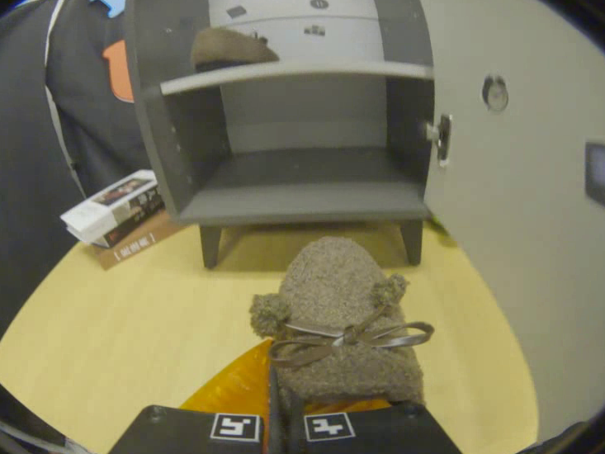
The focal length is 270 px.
distance camera to point (x=435, y=411) (millimetres) ... 191
further back: point (x=116, y=314) or point (x=270, y=144) ... point (x=270, y=144)
range point (x=152, y=234) to point (x=177, y=362) (millimetres) ... 332
point (x=282, y=93) distance to camera (millimetres) ... 478
3D dist point (x=435, y=411) to point (x=282, y=93) (millimetres) ... 640
nearer the camera, point (x=152, y=234) or point (x=156, y=124) ... point (x=156, y=124)
sensor-to-point (x=177, y=362) distance (millimetres) ... 267
